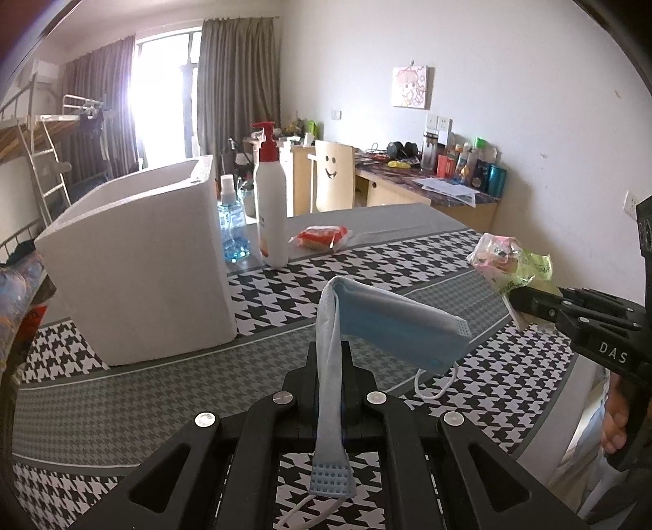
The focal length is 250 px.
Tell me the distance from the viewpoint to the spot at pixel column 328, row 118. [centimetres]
I'd estimate 201.9 centimetres.
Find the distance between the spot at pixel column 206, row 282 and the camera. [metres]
Looks like 0.188 metres.
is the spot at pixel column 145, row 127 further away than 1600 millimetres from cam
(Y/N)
Y
